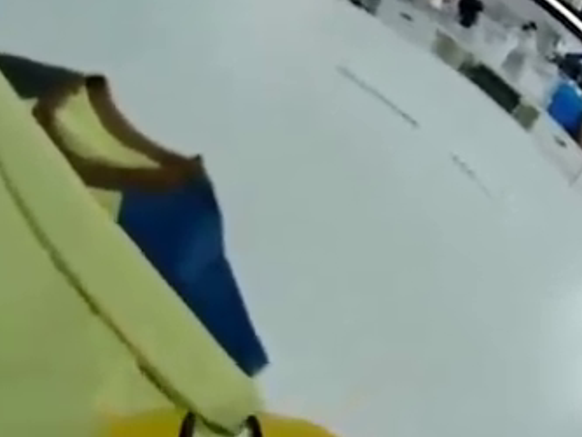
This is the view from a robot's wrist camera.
**I want the one farther from the camera, the surface at (198, 90) or the surface at (338, 298). Tell me briefly.**
Looks like the surface at (198, 90).

**Is it the case that the surface at (395, 128) is closer to the camera than the surface at (198, 390)? (Y/N)**
N

**What's the spatial distance between the surface at (315, 205) and the surface at (395, 128)? Use m. Answer in a sentence.**
The distance is about 0.204m.

**Distance of the surface at (168, 416) from camera < 0.2m? (Y/N)**
Y

**Find the depth of the surface at (315, 205). Use m. Tell me briefly.**
Maybe 0.239m.

**Estimate depth: the surface at (284, 93). Use m. Answer in a sentence.**
It's 0.338m away.

